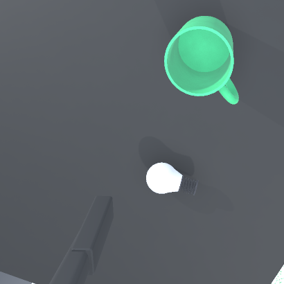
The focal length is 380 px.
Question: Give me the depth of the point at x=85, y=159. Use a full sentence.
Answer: In camera coordinates, the point at x=85, y=159 has a depth of 63 centimeters.

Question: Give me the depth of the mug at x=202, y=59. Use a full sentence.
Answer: In camera coordinates, the mug at x=202, y=59 has a depth of 52 centimeters.

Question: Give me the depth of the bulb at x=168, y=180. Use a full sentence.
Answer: In camera coordinates, the bulb at x=168, y=180 has a depth of 56 centimeters.

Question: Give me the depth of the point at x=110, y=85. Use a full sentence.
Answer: In camera coordinates, the point at x=110, y=85 has a depth of 57 centimeters.

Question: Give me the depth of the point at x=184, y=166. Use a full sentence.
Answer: In camera coordinates, the point at x=184, y=166 has a depth of 60 centimeters.

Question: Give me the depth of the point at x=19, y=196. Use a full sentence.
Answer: In camera coordinates, the point at x=19, y=196 has a depth of 69 centimeters.

